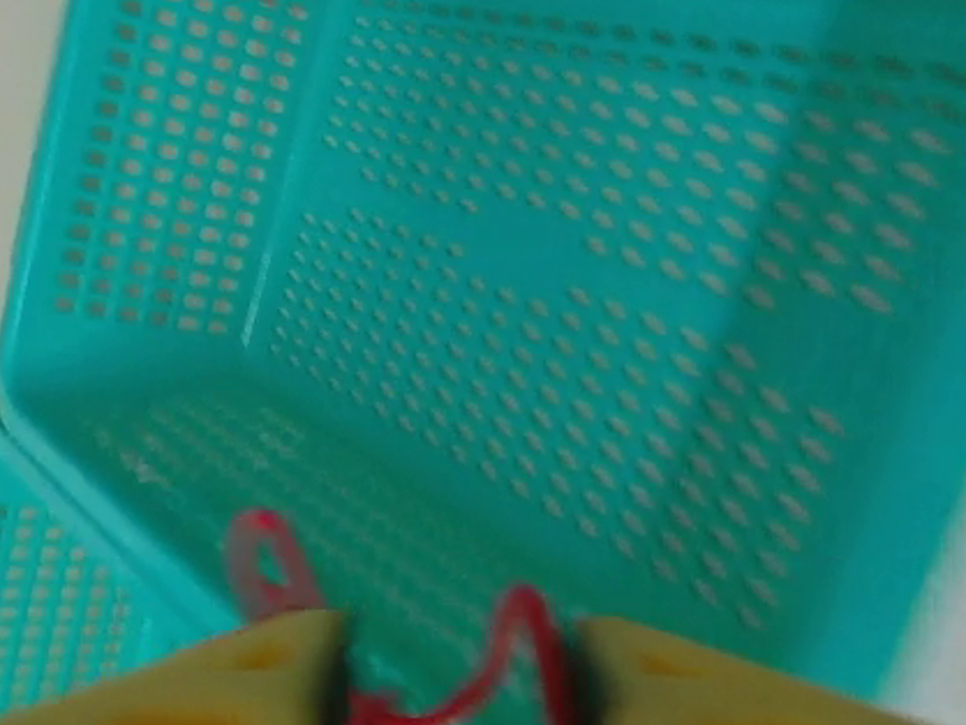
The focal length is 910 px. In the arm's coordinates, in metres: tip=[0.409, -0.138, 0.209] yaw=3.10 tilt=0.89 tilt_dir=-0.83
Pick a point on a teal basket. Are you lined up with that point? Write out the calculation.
Teal basket: pixel (558, 174)
Spot straight below the gripper: (940, 532)
Gap right in the picture: about -0.117 m
Gap up in the picture: about 0.118 m
Picture right, in the arm's axes = (cos(yaw), sin(yaw)) = (cos(3.10), sin(3.10)) = (-0.999, 0.042)
Picture up, in the arm's axes = (-sin(yaw), cos(yaw)) = (-0.042, -0.999)
Move = gap right * picture right + gap up * picture up = -0.117 * (-0.999, 0.042) + 0.118 * (-0.042, -0.999) = (0.112, -0.123) m
Goal = tip + move = (0.409, -0.138) + (0.112, -0.123) = (0.521, -0.261) m
Distance to move = sqrt(0.112^2 + (-0.123)^2) = 0.166 m
Lined up (within 0.02 m)? 0.166 >= 0.02, so no
